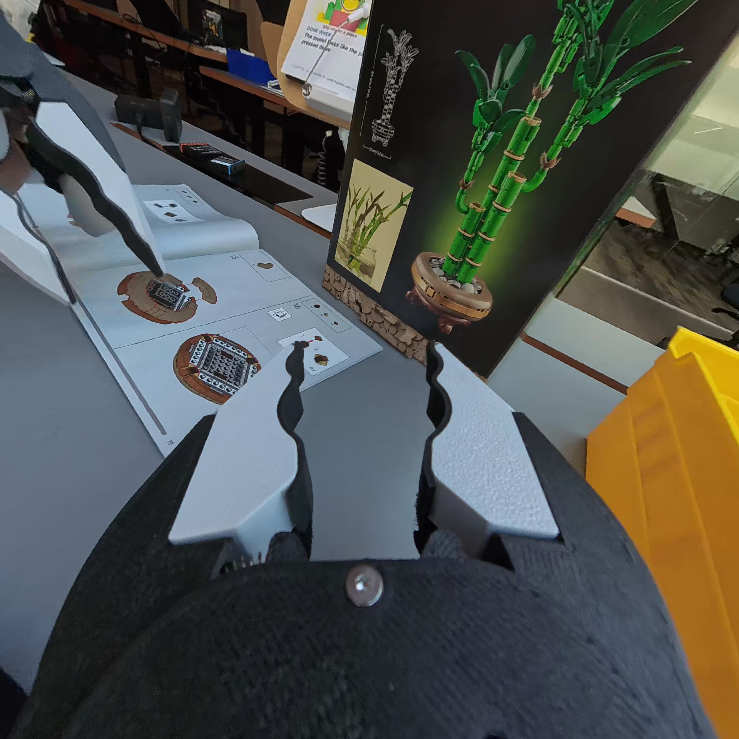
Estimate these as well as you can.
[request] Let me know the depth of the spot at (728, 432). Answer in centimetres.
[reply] Somewhere near 12.7 cm.
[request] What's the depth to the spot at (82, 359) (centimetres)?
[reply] About 19.4 cm.
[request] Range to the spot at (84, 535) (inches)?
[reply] Maybe 5.2 in.
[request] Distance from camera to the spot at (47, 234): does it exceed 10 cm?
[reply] yes
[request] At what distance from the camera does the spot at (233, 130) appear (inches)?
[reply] Around 81.7 in.
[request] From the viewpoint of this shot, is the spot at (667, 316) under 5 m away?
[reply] yes
